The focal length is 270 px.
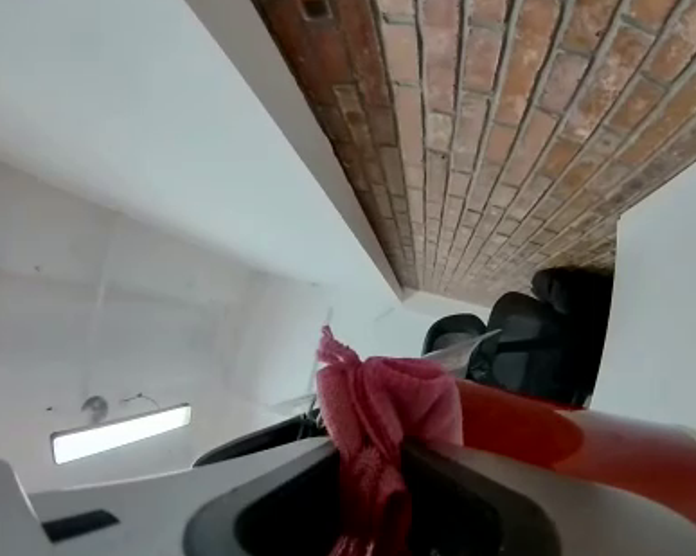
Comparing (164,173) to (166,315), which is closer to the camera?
(164,173)

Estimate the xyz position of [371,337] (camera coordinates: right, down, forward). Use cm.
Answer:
(22.9, 59.3, 265.2)

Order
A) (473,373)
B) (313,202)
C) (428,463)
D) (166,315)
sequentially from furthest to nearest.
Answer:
(166,315) → (313,202) → (473,373) → (428,463)

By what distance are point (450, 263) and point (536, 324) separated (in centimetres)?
77.4

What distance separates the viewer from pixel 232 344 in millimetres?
3142

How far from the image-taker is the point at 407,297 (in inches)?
98.42

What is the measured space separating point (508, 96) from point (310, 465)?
52.0 centimetres

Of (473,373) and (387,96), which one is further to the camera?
(473,373)

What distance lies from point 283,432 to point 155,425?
2645 millimetres

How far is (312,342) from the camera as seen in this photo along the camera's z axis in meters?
2.843

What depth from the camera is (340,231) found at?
34.30 inches

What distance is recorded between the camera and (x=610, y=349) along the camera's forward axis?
0.397m

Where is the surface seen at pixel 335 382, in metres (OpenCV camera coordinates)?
(-0.005, 0.039, 0.097)

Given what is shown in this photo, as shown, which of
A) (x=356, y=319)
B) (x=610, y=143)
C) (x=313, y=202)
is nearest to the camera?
(x=610, y=143)

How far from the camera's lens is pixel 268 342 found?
302.2 cm

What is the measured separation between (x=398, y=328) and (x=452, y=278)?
1.072 m

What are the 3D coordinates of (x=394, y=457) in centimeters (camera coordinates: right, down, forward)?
(1.6, 6.5, 8.4)

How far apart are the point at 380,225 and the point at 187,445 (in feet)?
10.267

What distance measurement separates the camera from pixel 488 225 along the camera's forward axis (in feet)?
2.645

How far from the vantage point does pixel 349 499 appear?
0.081m

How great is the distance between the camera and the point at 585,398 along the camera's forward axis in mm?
551

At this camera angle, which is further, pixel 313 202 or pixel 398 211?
pixel 398 211

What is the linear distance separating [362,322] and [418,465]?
265.6 cm
